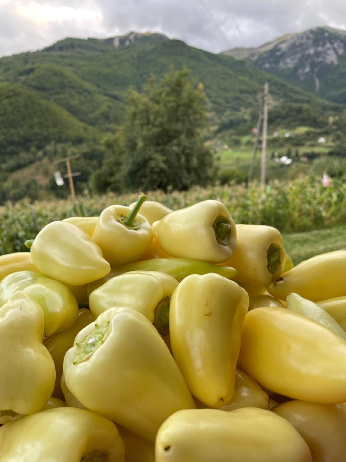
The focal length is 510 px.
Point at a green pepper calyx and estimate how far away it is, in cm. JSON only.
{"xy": [91, 342], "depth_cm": 38.1}
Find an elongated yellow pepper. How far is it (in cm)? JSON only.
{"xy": [208, 335], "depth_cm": 39.3}
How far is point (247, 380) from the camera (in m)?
0.413
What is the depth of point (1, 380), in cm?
36.4
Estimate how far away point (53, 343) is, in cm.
44.0
